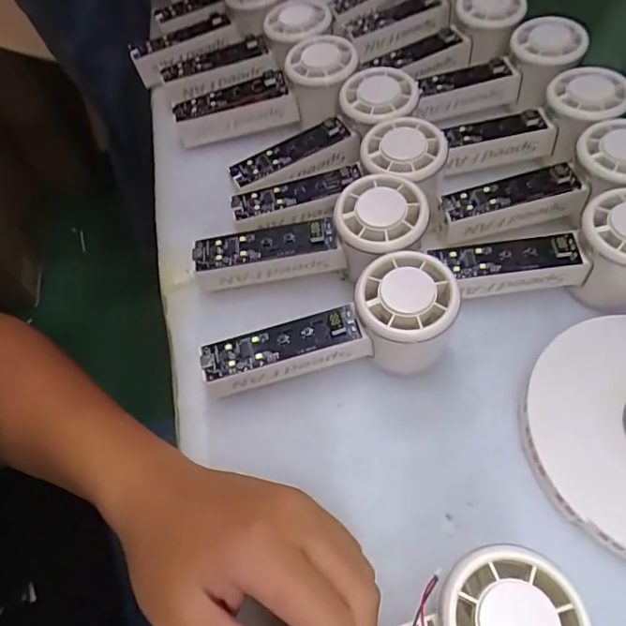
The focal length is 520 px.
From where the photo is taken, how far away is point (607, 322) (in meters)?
0.32

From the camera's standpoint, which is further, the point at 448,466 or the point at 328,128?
the point at 328,128

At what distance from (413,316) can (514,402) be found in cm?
9.0

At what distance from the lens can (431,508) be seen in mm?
287

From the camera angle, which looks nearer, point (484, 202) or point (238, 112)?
point (484, 202)

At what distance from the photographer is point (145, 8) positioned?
1.909ft

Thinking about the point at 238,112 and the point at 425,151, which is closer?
the point at 425,151

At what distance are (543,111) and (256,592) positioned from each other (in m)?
0.38

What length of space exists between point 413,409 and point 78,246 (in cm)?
127.1

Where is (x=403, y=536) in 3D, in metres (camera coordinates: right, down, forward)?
(0.049, 0.121, 0.282)

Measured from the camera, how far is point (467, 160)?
40.4 centimetres

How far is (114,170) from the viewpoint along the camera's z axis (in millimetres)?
1148

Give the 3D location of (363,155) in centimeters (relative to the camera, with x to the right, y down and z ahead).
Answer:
(3.4, -10.6, 35.1)

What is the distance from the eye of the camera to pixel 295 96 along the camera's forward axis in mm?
412

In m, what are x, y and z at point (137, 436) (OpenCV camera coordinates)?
(-0.099, 0.069, 0.293)

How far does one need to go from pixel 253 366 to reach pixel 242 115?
230 millimetres

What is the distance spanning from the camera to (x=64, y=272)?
1.34 meters

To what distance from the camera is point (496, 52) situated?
0.43m

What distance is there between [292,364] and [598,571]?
18.7 centimetres

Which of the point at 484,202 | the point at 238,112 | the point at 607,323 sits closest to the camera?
the point at 607,323

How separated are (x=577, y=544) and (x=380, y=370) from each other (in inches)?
5.41

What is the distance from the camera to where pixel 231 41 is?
1.523ft

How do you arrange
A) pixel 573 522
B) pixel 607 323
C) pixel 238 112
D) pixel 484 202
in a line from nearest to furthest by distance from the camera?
pixel 573 522
pixel 607 323
pixel 484 202
pixel 238 112
